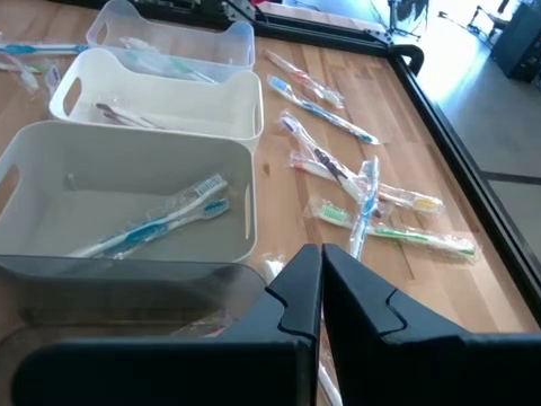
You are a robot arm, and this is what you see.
more distant of the surface at <521, 355> / the surface at <105, 102>: surface at <105, 102>
range to the surface at <65, 254> (m): 0.33
the surface at <116, 199> z-depth (m): 0.38
measured depth of the surface at <320, 137> (m): 0.52
depth of the surface at <357, 106> (m): 0.59
